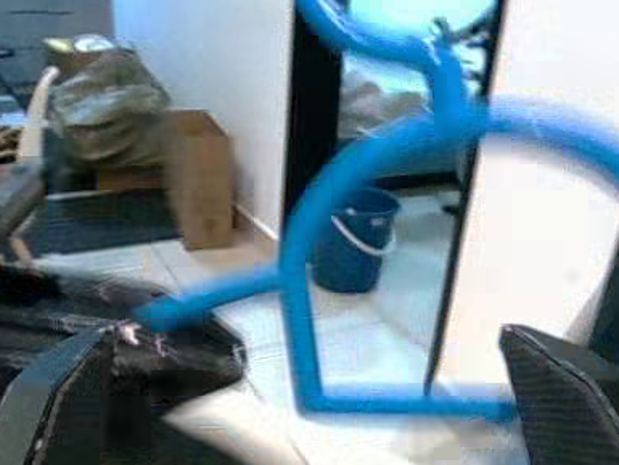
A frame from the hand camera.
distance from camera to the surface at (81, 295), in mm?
156mm
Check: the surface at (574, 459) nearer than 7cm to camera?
No
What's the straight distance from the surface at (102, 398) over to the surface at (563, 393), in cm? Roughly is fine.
7cm
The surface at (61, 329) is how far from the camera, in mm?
133mm
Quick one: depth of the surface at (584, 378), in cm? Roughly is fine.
9cm
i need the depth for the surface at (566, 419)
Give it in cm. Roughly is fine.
9cm
